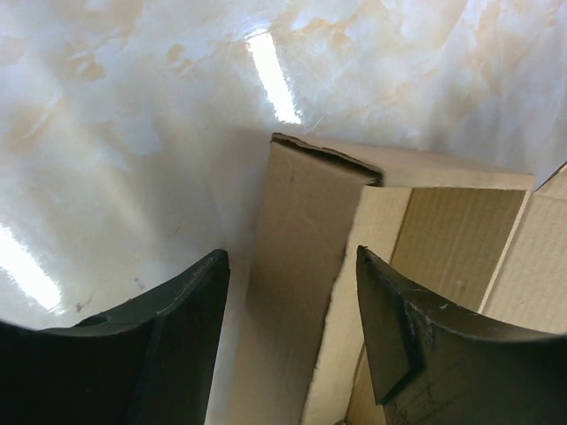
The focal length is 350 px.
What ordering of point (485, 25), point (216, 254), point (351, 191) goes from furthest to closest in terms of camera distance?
point (485, 25)
point (216, 254)
point (351, 191)

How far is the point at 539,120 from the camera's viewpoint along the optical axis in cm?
20.0

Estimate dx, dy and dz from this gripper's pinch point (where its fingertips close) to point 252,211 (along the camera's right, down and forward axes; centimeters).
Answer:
(-1.7, -2.0, 0.1)

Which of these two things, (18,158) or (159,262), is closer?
(18,158)

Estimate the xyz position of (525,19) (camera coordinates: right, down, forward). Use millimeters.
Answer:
(119, -97, 171)

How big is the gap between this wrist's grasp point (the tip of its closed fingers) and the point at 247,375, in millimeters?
61

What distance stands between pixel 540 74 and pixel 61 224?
0.797ft

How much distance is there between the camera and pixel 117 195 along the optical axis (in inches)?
5.02

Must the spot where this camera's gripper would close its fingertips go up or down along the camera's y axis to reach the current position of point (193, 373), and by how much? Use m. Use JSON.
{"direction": "down", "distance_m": 0.026}

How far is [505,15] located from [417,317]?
0.167 metres

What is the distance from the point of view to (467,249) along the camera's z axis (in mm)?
154

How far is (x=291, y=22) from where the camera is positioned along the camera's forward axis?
0.426ft

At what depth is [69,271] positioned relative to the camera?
0.427ft

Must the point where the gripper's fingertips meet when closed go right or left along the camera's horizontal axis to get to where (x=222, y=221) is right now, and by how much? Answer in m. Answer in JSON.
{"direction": "left", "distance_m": 0.029}

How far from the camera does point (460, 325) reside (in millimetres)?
69

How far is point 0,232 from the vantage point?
0.385ft

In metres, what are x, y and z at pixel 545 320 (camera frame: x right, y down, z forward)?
(0.120, 0.050, 0.159)

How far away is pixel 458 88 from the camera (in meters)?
0.170

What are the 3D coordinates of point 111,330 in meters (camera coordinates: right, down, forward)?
(-0.032, 0.021, 0.062)

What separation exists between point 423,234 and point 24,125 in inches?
6.58

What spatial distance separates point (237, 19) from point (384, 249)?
126 millimetres

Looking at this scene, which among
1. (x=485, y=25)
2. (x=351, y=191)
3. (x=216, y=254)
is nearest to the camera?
(x=351, y=191)

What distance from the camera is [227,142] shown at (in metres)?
0.136

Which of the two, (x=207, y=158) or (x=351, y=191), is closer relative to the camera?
(x=351, y=191)

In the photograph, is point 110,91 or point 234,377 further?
point 234,377

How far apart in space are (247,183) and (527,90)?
164 mm
